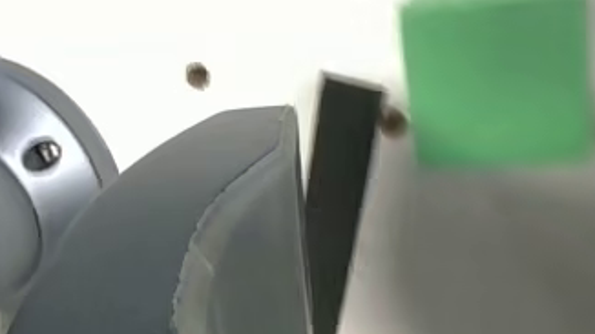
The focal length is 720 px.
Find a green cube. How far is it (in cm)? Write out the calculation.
Location: (495, 42)
Opposite edges: (405, 71), (589, 61)
Size in the image = √((589 − 405)² + (71 − 61)²) = 184 px
Real size ≈ 3.9 cm
Depth = focal length × real size ÷ size in the image = 720 × 3.9 ÷ 184 = 15.3 cm
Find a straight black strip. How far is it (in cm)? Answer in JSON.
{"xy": [349, 104], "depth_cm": 21.6}
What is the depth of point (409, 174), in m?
0.219
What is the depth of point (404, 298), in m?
0.238
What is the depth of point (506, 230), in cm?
21.6
